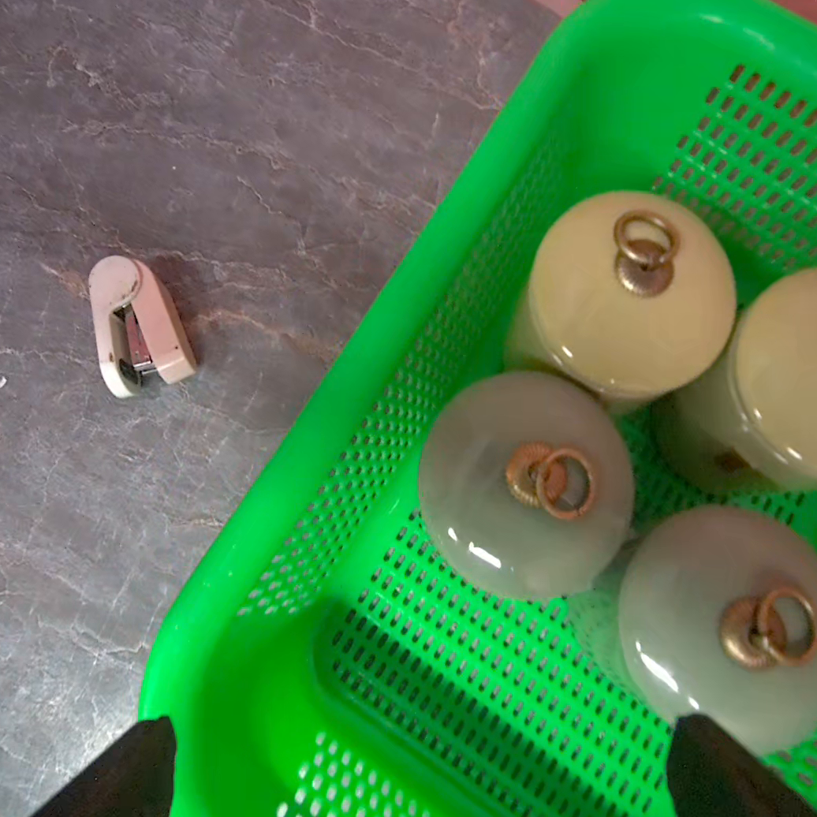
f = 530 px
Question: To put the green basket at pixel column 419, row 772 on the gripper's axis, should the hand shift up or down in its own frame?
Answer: down

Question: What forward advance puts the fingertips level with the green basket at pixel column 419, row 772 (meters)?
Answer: 0.105 m

